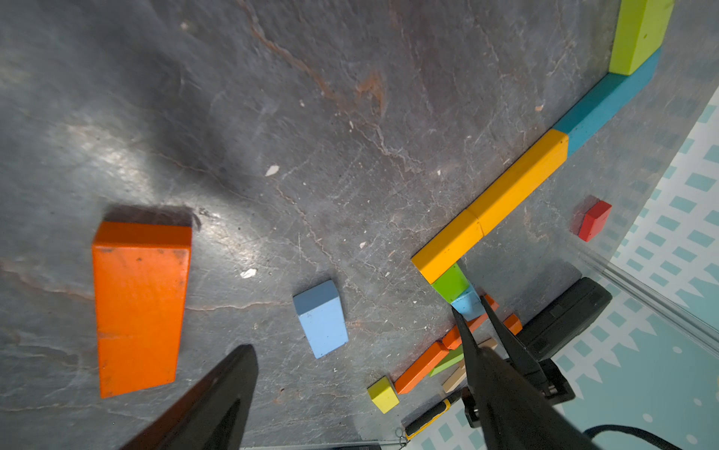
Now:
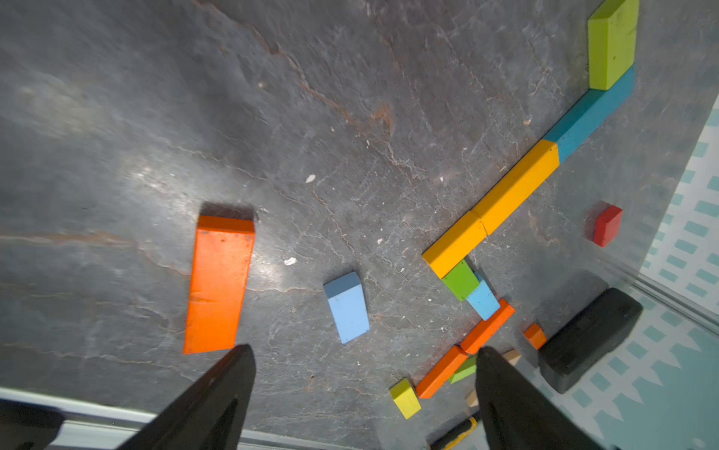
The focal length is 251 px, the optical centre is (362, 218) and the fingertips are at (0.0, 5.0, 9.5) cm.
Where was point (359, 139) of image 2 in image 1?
[340, 119]
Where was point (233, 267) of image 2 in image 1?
[161, 290]
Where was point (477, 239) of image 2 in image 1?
[472, 241]
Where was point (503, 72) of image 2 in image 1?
[524, 42]
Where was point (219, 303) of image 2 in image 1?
[145, 334]
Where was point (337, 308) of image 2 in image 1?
[308, 323]
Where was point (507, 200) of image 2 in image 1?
[508, 198]
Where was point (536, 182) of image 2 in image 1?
[539, 179]
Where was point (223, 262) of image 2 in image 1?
[144, 286]
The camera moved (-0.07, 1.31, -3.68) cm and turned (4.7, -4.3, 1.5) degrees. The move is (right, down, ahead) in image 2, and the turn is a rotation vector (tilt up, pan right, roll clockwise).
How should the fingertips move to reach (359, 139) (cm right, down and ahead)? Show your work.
In image 1: (340, 119)
Lens distortion: small
Corrected for the turn = (340, 119) rotated by (-4.7, 4.3, -1.5) degrees = (357, 143)
Shift in y = 143 − 139 = 4 px, too small to triangulate
Depth by eye ≈ 15.8 cm
Right of the camera ≈ -0.2 cm
Down from the camera ≈ -4.6 cm
From the fingertips = (right, down, depth) − fingertips = (-0.2, -4.6, 15.8) − (0.0, 5.0, 9.5) = (-0.2, -9.6, 6.3) cm
Between the fingers? no
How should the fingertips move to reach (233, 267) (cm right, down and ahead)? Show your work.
In image 1: (161, 290)
Lens distortion: small
Corrected for the turn = (161, 290) rotated by (-4.7, 4.3, -1.5) degrees = (187, 313)
Shift in x = 187 − 233 = -46 px
Pixels from centre = 187 − 362 = -175 px
Depth = (focal length × move right − pixels from centre × move ahead) ÷ shift = (251 × (-0.07) − (-175) × (-3.68)) ÷ (-46) = (-17.57 − 644) ÷ (-46) = -661.57 ÷ (-46) = 14.4 cm
Right of the camera ≈ -7.4 cm
Down from the camera ≈ 2.6 cm
From the fingertips = (right, down, depth) − fingertips = (-7.4, 2.6, 14.4) − (0.0, 5.0, 9.5) = (-7.4, -2.4, 4.9) cm
Between the fingers? no
